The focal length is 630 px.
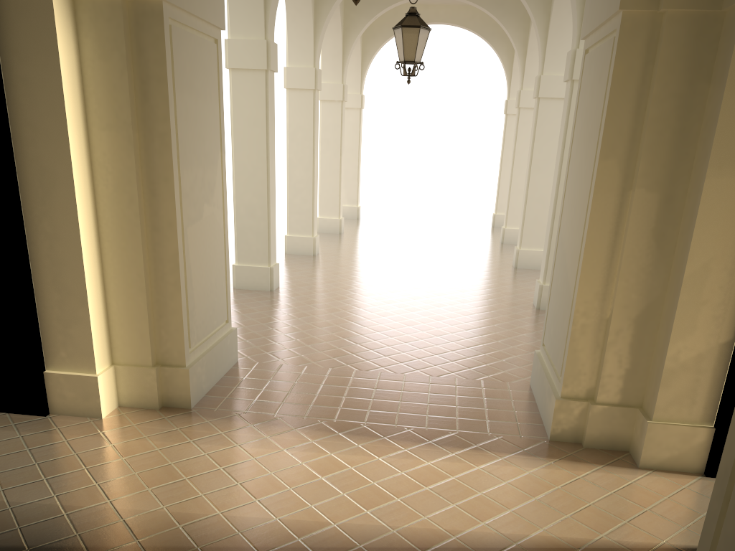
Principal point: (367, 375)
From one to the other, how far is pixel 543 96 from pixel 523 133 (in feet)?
12.9

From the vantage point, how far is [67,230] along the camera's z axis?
5.42 meters

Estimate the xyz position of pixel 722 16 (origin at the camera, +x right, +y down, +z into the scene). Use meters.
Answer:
(2.58, -2.61, 4.58)

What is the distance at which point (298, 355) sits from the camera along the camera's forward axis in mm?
7948

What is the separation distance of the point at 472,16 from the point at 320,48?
8337 mm

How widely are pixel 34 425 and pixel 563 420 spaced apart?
4.88 meters

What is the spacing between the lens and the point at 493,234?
774 inches

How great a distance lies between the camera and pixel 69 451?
5343 millimetres

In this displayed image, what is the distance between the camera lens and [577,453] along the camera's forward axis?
571 centimetres

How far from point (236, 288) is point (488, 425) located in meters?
6.49

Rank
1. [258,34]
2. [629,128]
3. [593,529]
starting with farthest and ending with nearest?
[258,34] → [629,128] → [593,529]

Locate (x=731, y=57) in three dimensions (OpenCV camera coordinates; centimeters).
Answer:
(255, -223, 440)

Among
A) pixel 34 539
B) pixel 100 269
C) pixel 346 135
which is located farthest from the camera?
pixel 346 135

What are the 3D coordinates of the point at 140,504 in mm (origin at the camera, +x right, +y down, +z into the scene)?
(-1677, 947, 4639)

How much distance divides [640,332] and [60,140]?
5.13 metres

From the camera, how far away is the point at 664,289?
17.3 feet

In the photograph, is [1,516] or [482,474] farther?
[482,474]

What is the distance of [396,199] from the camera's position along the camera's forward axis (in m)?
30.3

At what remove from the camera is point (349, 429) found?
19.6 ft

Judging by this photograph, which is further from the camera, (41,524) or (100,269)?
(100,269)

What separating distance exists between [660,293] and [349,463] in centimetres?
299

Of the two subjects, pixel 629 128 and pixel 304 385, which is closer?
pixel 629 128

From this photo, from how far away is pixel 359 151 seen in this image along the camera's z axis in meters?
21.2
